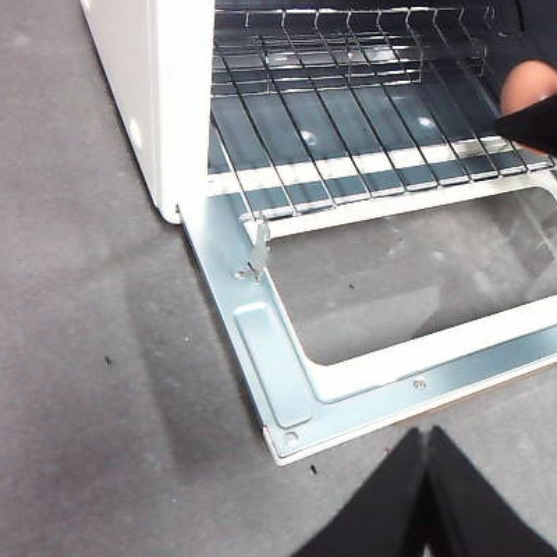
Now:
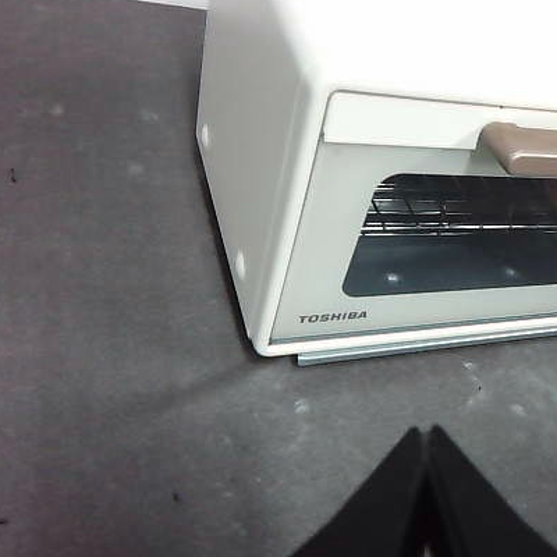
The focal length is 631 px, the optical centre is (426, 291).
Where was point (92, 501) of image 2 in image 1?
[27, 370]
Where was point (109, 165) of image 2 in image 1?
out of view
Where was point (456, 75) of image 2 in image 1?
out of view
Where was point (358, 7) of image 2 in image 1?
out of view
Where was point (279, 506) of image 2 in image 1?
[209, 359]
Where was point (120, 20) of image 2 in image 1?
out of view
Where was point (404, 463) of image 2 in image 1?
on the gripper
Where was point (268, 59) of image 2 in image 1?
out of view
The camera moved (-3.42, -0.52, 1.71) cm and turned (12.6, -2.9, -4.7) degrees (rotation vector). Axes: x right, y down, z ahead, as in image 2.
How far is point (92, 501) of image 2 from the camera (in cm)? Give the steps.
Same point in image 1: (27, 370)
Lens distortion: small
Without the rotation = (27, 370) rotated by (-12.6, 2.9, 4.7) degrees = (42, 479)
Shift in x = 42 − 92 = -50 px
Pixels from centre = 42 − 426 = -384 px
Depth = (focal length × move right − pixels from centre × move ahead) / shift = (631 × (-3.42) − (-384) × 1.71) / (-50) = (-2158.02 − (-656.64)) / (-50) = -1501.38 / (-50) = 30.0 cm
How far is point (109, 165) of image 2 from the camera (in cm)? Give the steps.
Same point in image 1: out of view, so can't triangulate
Depth by eye ≈ 46.1 cm
